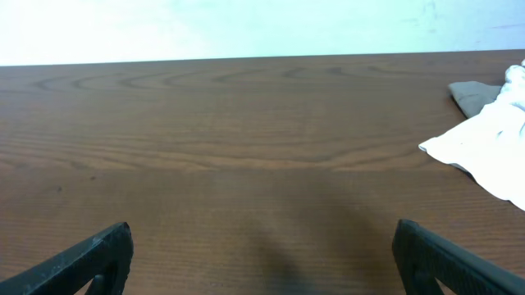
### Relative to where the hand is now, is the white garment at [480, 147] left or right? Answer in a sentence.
Relative to the gripper, the white garment at [480, 147] is on the right.

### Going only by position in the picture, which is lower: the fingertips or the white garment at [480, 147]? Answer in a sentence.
The fingertips are lower in the picture.

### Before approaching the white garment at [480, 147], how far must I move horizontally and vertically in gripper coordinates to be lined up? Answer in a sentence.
The sideways and vertical offset from the gripper's axis to the white garment at [480, 147] is 10.2 inches right and 2.3 inches down.

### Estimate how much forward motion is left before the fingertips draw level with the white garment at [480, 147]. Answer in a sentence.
The approach-axis offset between the TCP and the white garment at [480, 147] is 8.4 inches.

